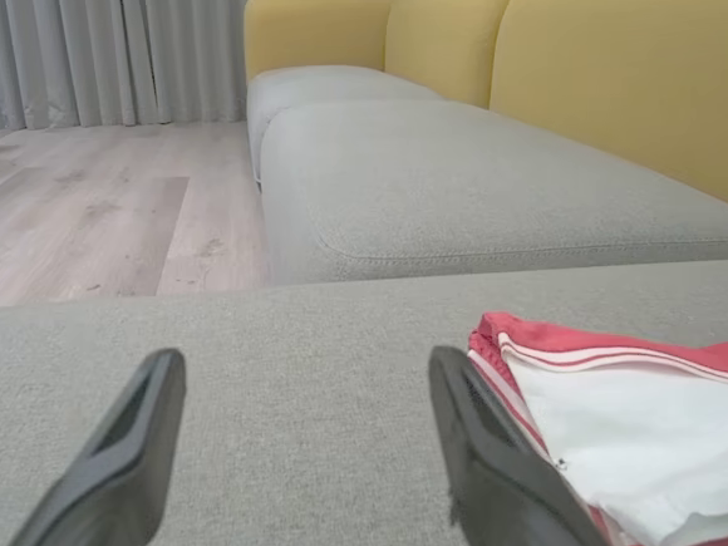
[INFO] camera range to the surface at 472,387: 0.09 metres
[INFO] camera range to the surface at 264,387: 0.31 metres
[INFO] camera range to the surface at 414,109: 1.35 metres
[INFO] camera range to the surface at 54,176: 2.33 metres
